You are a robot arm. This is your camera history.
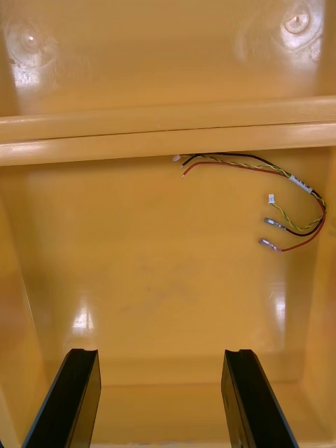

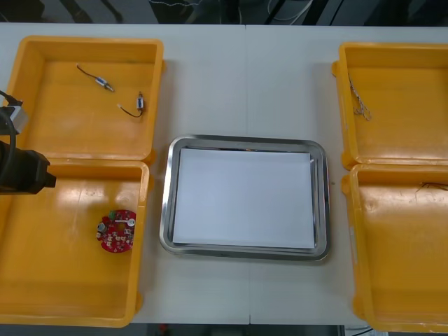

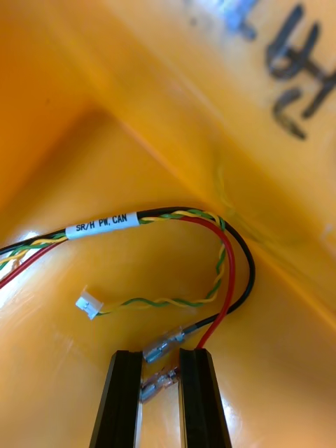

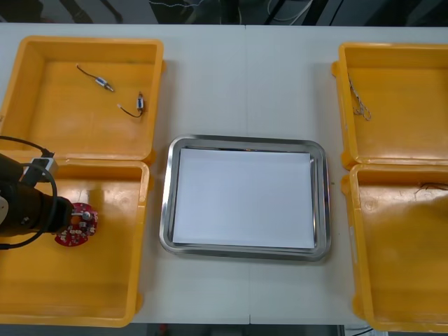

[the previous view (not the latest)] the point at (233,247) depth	9.7 cm
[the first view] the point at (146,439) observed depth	27.2 cm
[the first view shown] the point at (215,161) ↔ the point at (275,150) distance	5.3 cm
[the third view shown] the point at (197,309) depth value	10.1 cm
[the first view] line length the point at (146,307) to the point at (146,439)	12.9 cm
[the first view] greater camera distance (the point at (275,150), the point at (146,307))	The point at (146,307)
